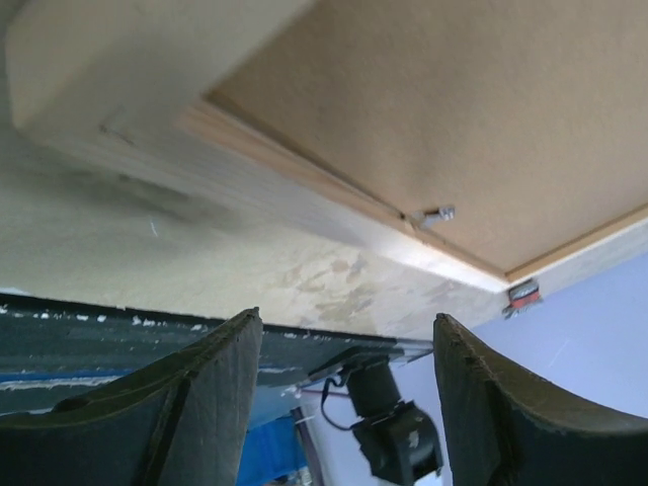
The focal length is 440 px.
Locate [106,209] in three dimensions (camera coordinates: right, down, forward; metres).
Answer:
(-0.056, -0.009, 0.119)

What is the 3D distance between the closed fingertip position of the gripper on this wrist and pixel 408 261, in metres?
0.045

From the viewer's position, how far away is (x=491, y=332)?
774mm

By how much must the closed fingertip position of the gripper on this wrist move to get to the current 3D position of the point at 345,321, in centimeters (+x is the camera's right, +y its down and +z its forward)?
(0.9, 3.5, 18.8)

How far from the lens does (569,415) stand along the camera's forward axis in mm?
59

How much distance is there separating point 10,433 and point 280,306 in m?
0.200

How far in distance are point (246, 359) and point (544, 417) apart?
8.6cm

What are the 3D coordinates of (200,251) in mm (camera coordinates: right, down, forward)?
(-42, 3, 157)

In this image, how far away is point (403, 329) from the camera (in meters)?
0.471

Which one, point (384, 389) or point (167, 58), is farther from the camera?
point (384, 389)

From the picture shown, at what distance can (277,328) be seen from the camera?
301 millimetres

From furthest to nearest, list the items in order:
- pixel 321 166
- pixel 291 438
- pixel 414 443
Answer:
pixel 291 438 → pixel 414 443 → pixel 321 166

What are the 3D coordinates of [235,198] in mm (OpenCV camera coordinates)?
(-19, -9, 96)

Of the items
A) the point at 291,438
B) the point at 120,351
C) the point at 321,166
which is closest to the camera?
the point at 321,166

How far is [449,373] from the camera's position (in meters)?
0.110

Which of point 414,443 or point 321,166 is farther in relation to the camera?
point 414,443

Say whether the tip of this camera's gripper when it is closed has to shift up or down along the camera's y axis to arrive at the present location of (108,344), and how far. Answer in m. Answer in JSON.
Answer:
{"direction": "down", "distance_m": 0.023}

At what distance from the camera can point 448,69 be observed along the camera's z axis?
0.093m

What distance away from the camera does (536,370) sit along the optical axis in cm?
72.7

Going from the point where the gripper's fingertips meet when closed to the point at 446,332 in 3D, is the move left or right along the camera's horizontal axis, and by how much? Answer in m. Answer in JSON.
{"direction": "right", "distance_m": 0.025}

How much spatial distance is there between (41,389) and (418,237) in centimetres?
20.5

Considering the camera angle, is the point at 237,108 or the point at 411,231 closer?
the point at 237,108

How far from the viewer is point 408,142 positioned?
11.4cm

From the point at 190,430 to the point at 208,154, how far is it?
0.174ft

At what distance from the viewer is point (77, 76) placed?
5.9 cm

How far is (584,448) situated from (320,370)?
1.540 feet

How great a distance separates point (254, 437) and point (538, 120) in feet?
3.055
